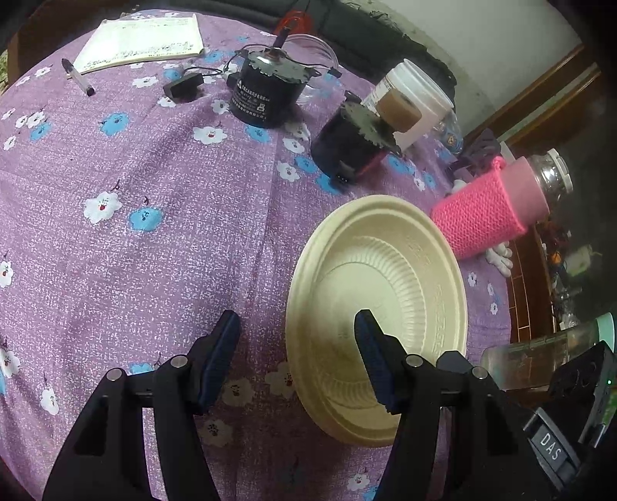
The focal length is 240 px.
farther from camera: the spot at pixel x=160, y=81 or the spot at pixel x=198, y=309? spot at pixel x=160, y=81
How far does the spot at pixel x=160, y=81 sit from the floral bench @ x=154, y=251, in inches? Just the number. 7.0
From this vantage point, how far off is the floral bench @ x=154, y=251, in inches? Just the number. 4.5
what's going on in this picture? a black gripper is reaching over a surface covered in flower-patterned cloth, with a cream bowl, some bottles and a few other bits on it.
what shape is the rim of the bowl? it's round, though it looks like an oval from this angle.
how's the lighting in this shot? fairly dim, with darker corners
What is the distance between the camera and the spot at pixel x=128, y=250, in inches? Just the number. 4.2
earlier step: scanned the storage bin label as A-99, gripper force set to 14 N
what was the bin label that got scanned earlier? it was A-99
